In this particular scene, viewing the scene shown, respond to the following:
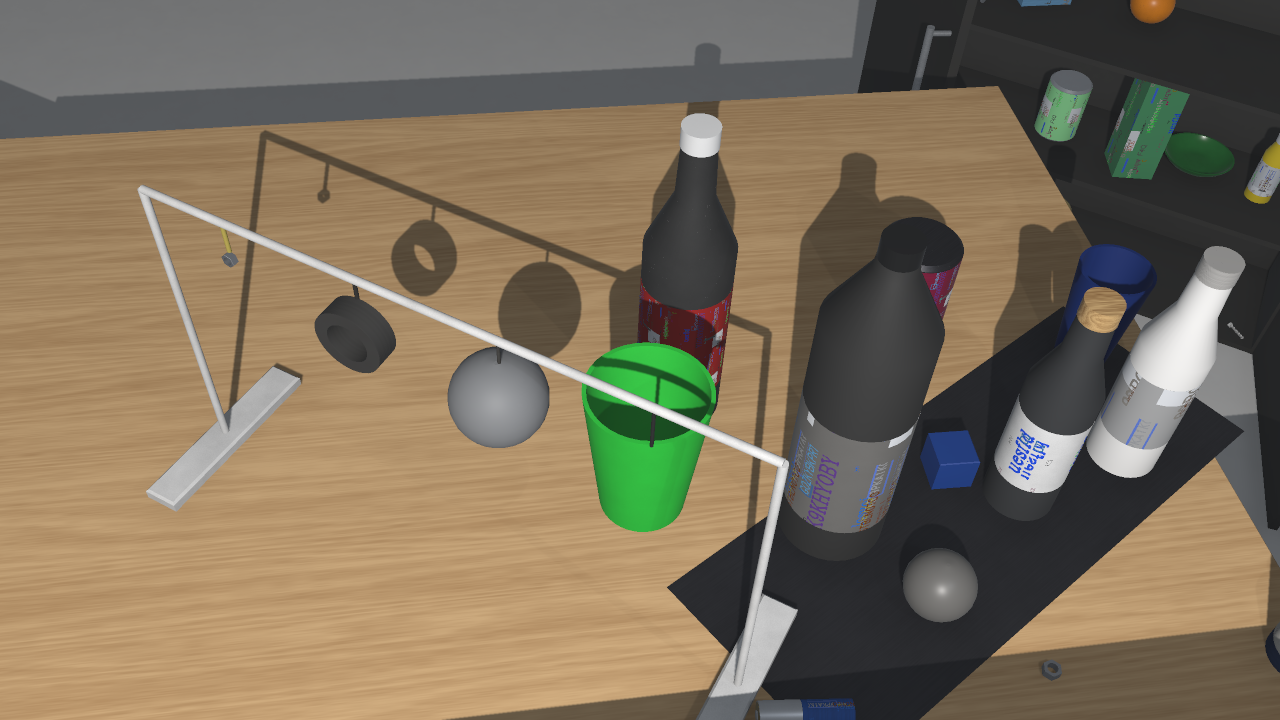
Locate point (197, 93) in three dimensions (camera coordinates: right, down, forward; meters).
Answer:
(-0.957, -0.576, 2.584)

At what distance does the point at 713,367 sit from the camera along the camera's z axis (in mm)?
1016

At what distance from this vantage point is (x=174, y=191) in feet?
4.101

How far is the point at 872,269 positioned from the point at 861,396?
9.2 cm

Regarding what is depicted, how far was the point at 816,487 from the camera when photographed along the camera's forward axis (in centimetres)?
91.5

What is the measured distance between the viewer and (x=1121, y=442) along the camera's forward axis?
3.337 ft

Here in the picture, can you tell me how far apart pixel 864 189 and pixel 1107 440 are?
402 mm

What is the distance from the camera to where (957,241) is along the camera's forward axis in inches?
42.44

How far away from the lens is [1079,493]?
40.52 inches

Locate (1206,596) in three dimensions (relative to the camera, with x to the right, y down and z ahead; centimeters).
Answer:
(45.7, 19.1, 96.4)

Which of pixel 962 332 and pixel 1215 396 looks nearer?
pixel 962 332

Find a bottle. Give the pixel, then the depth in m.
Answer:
[690,256], 0.916 m

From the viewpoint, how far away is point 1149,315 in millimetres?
2225

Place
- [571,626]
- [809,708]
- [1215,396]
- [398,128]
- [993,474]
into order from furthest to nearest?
[1215,396] > [398,128] > [993,474] > [571,626] > [809,708]

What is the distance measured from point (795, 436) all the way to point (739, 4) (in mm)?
2201

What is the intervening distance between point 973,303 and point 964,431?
0.667ft

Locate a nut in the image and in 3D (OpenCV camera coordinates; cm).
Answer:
(1050, 674), at (31.1, 23.8, 90.4)

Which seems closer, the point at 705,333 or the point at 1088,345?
the point at 1088,345

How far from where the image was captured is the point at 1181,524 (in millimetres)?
1011
